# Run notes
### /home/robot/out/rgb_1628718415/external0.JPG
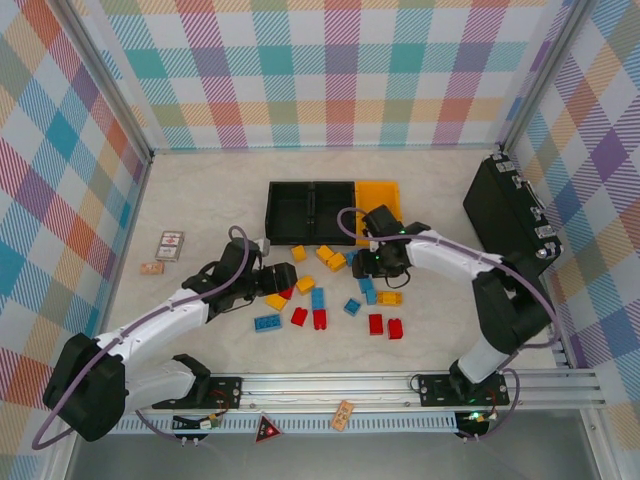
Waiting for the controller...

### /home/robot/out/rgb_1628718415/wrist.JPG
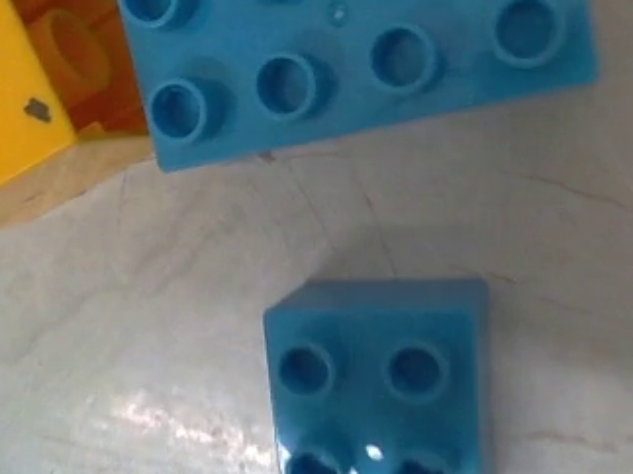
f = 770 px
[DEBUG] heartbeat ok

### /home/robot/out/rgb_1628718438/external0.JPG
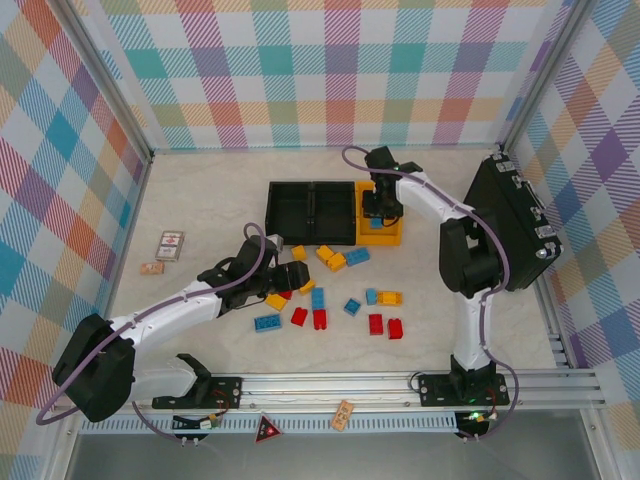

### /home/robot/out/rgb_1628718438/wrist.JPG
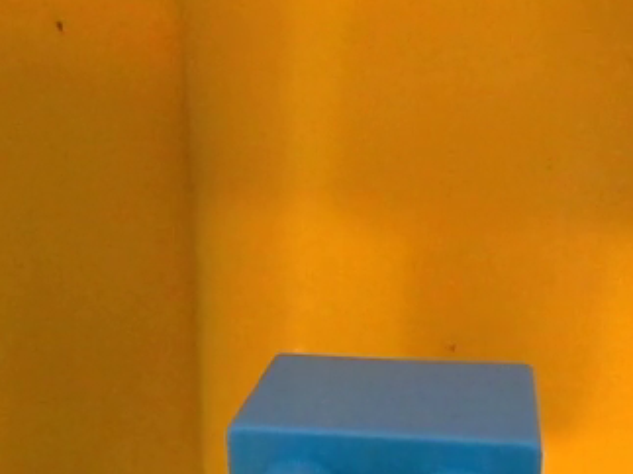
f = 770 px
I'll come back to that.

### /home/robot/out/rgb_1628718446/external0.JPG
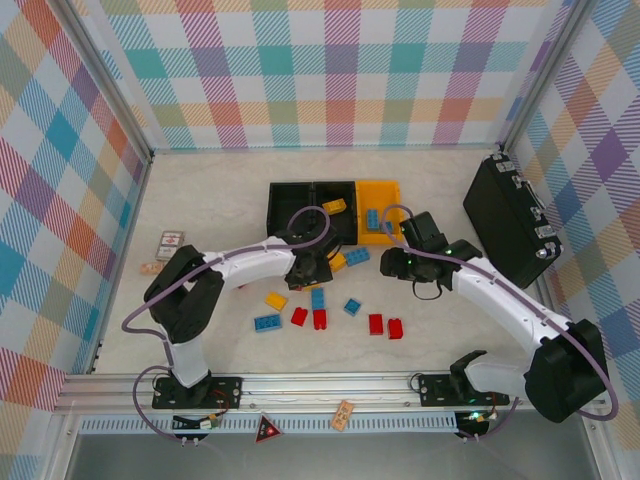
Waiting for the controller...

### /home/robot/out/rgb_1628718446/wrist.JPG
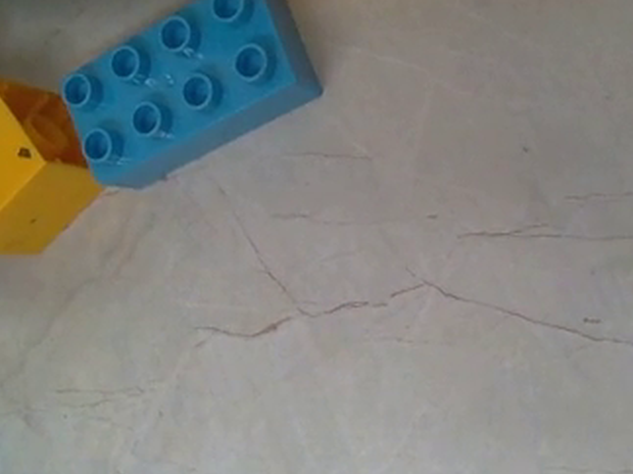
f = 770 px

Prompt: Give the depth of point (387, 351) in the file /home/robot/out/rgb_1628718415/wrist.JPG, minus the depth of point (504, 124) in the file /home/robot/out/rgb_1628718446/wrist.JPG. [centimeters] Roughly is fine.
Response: -8 centimeters.

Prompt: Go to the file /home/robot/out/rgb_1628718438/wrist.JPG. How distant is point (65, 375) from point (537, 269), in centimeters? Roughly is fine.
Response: Around 8 centimeters.

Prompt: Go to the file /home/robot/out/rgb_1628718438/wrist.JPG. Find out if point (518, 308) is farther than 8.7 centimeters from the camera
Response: Yes.

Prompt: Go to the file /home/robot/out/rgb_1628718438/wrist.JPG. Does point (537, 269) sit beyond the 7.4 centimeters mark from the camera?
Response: Yes.

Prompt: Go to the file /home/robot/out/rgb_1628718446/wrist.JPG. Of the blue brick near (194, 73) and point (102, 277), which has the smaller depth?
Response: The blue brick near (194, 73).

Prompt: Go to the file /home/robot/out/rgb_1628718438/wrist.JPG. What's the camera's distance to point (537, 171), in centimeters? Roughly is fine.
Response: Around 13 centimeters.

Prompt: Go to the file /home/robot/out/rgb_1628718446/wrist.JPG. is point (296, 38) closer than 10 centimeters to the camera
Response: No.

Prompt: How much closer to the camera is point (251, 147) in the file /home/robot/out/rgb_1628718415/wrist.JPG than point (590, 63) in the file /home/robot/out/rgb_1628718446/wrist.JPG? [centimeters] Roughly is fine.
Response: 7 centimeters.

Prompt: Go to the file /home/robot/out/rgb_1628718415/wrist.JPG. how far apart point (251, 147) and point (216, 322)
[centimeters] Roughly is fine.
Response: Around 4 centimeters.

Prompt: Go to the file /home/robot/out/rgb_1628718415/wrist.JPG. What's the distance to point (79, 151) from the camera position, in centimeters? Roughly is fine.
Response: Around 11 centimeters.

